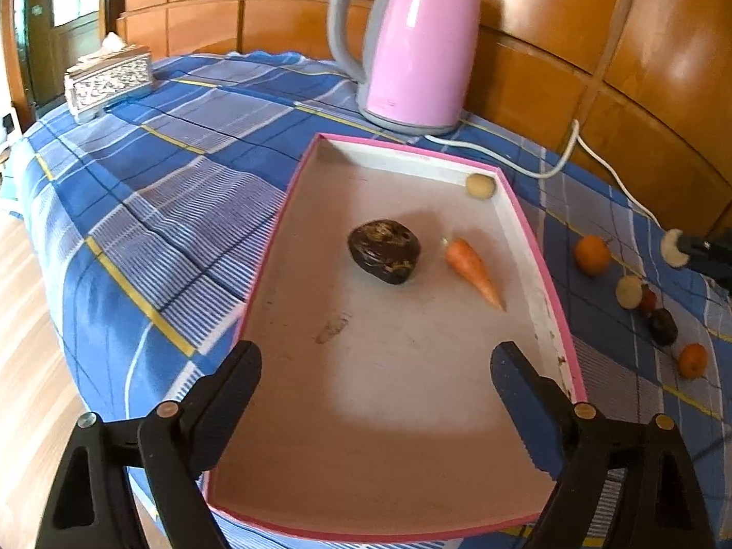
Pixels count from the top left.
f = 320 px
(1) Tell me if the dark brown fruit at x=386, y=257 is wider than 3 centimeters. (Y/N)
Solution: Y
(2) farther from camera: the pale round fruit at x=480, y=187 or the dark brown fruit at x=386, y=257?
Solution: pale round fruit
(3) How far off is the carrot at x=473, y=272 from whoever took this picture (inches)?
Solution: 8.5
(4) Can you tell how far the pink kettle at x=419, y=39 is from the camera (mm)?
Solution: 299
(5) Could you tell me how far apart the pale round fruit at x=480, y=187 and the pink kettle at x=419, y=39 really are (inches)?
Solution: 7.3
